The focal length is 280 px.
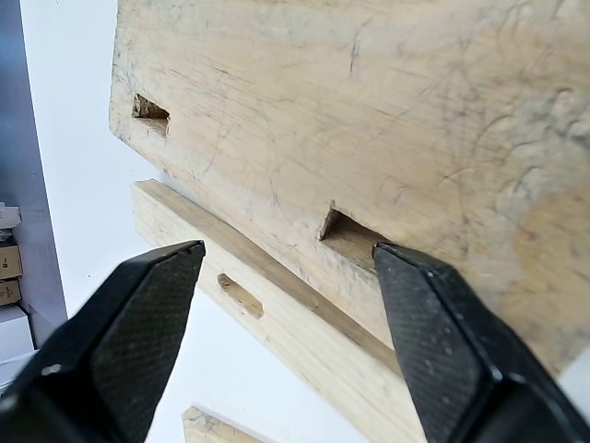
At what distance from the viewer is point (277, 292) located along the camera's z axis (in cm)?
12.6

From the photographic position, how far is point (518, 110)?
0.063m

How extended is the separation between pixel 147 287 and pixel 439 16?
103 millimetres

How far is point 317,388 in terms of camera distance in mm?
115

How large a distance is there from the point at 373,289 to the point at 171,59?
0.138m

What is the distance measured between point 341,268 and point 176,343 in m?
0.057

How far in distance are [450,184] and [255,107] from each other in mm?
76

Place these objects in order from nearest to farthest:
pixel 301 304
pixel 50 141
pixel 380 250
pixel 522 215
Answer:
pixel 522 215 < pixel 380 250 < pixel 301 304 < pixel 50 141

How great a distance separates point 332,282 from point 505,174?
0.060 metres

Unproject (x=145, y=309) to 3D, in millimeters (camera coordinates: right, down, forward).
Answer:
(-34, 17, 64)

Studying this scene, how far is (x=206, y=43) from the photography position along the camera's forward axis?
118 mm

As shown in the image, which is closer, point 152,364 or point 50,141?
point 152,364

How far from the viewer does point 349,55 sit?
86 millimetres

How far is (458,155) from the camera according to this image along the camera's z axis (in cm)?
7.3

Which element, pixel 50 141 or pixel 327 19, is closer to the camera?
pixel 327 19

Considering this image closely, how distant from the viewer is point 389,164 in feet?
0.276

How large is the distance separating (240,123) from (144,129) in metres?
0.076

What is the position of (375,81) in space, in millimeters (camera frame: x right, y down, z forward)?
(24, -46, 83)

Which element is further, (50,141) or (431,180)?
(50,141)

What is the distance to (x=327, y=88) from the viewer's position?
0.091 metres

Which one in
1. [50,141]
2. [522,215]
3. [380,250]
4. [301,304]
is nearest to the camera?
[522,215]

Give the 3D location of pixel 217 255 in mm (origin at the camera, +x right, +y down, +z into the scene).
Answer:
(-40, 10, 142)

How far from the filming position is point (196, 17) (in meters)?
0.119
